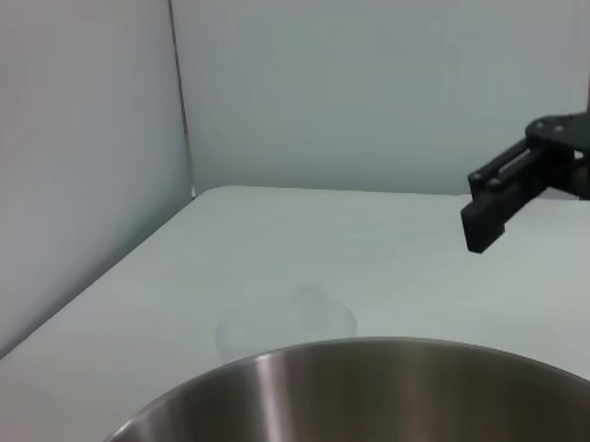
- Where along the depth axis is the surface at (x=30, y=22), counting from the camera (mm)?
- 584 millimeters
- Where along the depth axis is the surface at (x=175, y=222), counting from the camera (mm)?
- 758 millimeters
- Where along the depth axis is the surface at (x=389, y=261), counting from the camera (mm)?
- 647 millimeters
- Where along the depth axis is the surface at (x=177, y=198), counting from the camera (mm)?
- 849 millimeters
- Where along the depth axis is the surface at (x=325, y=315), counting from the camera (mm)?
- 572 millimeters
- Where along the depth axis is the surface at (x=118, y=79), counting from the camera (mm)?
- 715 millimeters
